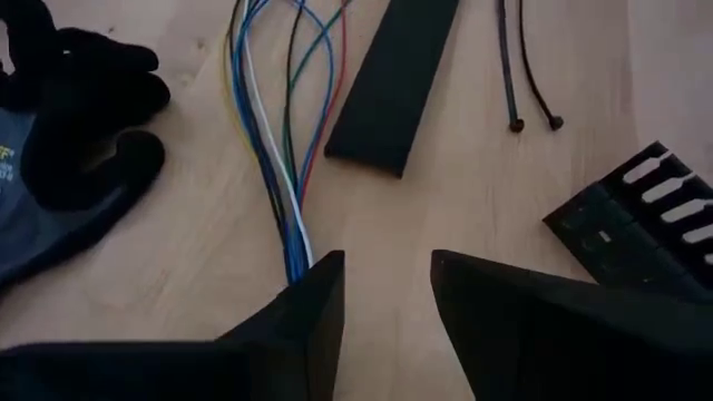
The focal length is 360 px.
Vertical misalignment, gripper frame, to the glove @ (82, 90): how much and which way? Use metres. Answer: Up by 0.05 m
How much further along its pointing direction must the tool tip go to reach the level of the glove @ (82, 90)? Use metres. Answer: 0.10 m
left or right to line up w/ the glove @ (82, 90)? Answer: Left
